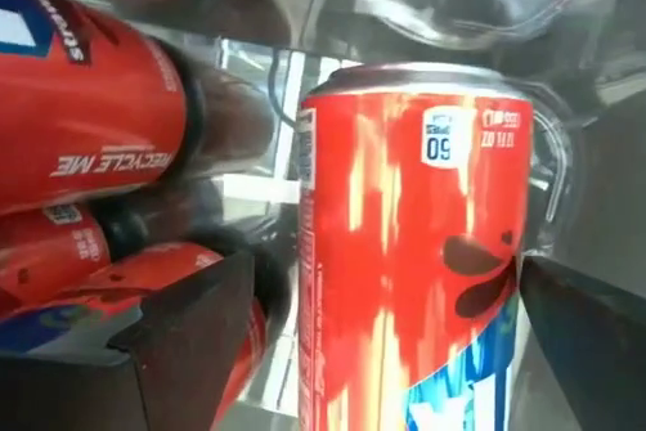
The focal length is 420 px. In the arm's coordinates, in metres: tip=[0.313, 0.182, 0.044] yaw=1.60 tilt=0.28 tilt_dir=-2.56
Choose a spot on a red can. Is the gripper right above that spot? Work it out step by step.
Red can: pixel (412, 227)
Where the gripper would land: (389, 276)
Error right in the picture ≈ 0.006 m
Error up in the picture ≈ 0.017 m
Picture right, in the arm's axes = (cos(yaw), sin(yaw)) = (cos(1.60), sin(1.60)) = (-0.029, 1.000)
Picture up, in the arm's axes = (-sin(yaw), cos(yaw)) = (-1.000, -0.029)
Move = error right × picture right + error up × picture up = 0.006 × (-0.029, 1.000) + 0.017 × (-1.000, -0.029) = (-0.017, 0.006) m
New position = tip + move = (0.313, 0.182) + (-0.017, 0.006) = (0.296, 0.188) m
Length of the move = √((-0.017)² + 0.006²) = 0.018 m
Lined up (within 0.02 m)? 0.018 < 0.02, so yes
